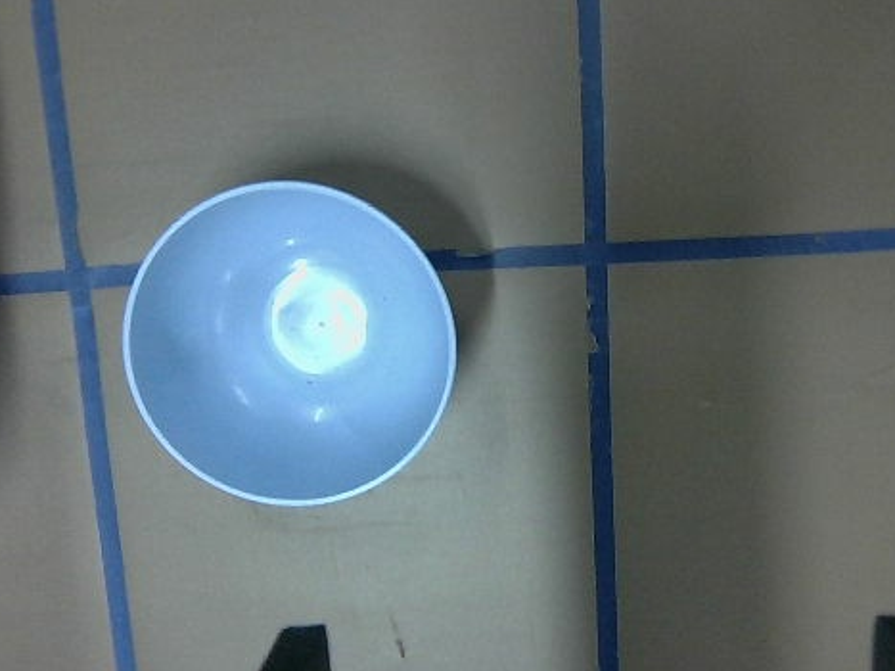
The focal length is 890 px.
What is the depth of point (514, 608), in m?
0.44
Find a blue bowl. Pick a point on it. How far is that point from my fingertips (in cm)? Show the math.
Where the fingertips would meet: pixel (595, 642), depth: about 16.0 cm
Blue bowl: pixel (288, 344), depth: about 41.3 cm
Forward = object depth - fingertip depth = 41.3 - 16.0 = 25.3 cm
Right of the fingertips: about -12.3 cm
Down from the fingertips: about -4.8 cm
Total distance = sqrt(forward^2 + right^2 + down^2) = sqrt(25.3^2 + (-12.3)^2 + (-4.8)^2) = 28.5 cm
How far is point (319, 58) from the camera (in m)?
0.39
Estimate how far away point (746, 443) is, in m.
0.42
